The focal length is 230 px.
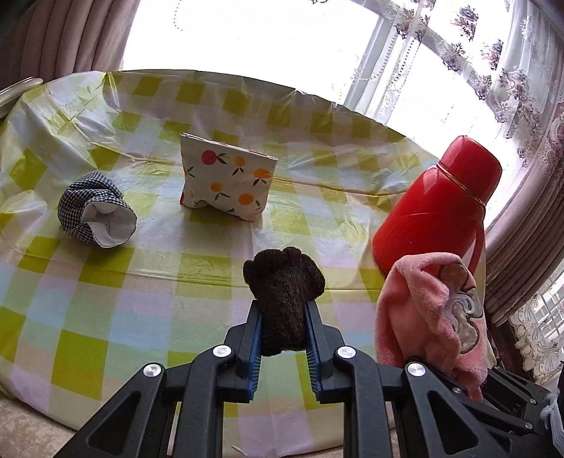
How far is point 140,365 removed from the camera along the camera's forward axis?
0.135 m

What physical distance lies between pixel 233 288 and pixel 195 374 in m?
0.163

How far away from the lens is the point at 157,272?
0.207 m

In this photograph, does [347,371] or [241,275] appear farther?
[241,275]

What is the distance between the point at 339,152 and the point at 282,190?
210mm

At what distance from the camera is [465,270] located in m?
0.123

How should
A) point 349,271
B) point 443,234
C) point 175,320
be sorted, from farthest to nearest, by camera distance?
point 349,271
point 443,234
point 175,320

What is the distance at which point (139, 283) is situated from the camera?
19.0 centimetres

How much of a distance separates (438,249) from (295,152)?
1.178 ft

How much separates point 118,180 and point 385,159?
572mm

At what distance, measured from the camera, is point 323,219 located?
365 mm

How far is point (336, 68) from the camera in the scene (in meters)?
0.546

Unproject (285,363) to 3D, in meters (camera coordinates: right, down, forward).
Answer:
(0.003, 0.116, 0.176)

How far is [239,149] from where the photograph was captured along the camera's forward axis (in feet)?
0.790

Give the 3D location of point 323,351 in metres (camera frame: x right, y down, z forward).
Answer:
(0.015, 0.044, 0.074)

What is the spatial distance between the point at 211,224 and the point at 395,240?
0.793 ft

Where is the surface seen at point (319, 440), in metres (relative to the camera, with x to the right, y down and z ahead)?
(0.031, 0.167, 0.125)

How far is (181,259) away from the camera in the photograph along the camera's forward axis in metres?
0.229

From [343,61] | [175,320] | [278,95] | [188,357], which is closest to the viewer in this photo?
[188,357]

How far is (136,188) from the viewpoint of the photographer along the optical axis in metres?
0.296

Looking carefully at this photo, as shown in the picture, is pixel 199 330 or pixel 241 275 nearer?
pixel 199 330

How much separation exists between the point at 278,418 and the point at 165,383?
0.421ft

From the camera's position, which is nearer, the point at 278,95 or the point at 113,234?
the point at 113,234
